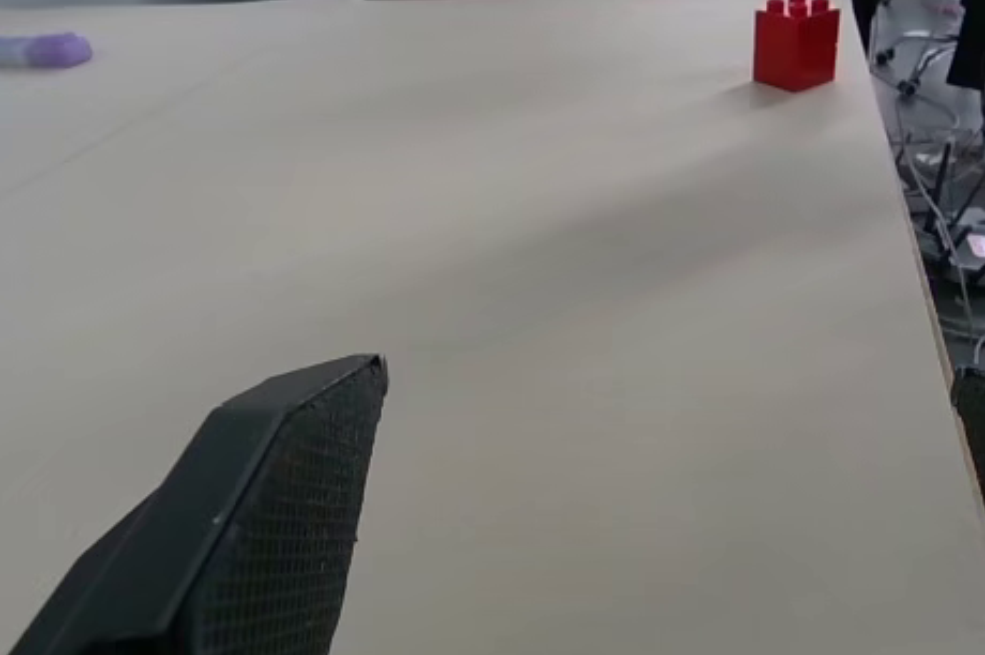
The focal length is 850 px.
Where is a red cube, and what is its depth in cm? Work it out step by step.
Location: (795, 41)
Edge pixels: (754, 41), (838, 41)
Size in the image = 838 − 754 = 84 px
Actual size ≈ 4.3 cm
Depth = focal length × actual size / size in the image = 850 × 4.3 / 84 = 43.5 cm
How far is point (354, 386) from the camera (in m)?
0.093
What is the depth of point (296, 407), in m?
0.078
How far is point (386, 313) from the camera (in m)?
0.282
